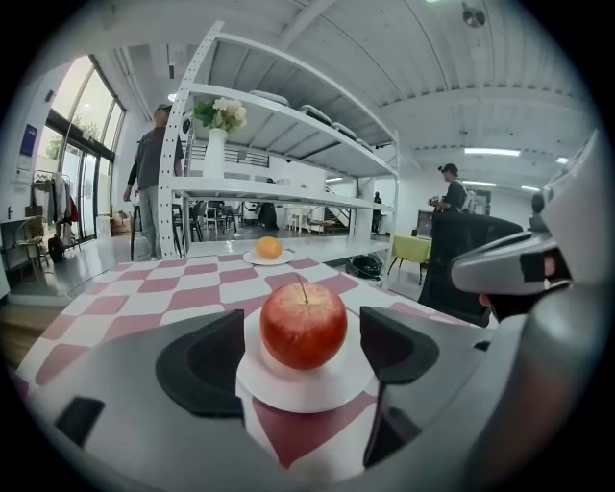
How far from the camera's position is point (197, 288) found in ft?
0.76

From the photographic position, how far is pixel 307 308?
0.11 metres

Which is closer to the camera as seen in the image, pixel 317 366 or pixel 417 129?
pixel 317 366

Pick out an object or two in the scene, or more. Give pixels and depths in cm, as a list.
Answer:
- apple (303, 326): 9.8 cm

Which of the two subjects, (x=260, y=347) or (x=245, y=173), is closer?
(x=260, y=347)

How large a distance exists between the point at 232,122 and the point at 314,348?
0.76 m

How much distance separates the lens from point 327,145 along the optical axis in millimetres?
987

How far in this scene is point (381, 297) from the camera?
24.1 cm

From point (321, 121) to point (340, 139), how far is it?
9.39 inches

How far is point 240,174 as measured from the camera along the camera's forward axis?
515.8cm

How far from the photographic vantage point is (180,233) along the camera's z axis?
2110 millimetres

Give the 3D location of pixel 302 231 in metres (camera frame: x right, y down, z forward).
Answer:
(-0.171, -0.392, 4.754)

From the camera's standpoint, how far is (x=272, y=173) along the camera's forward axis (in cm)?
589.6

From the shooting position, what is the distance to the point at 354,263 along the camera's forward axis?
174.6 centimetres

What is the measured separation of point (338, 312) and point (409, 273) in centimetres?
311.3

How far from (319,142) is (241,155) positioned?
64.6 centimetres

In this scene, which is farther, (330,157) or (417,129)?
(417,129)

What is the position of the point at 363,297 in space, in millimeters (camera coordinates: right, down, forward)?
(102, 99, 244)
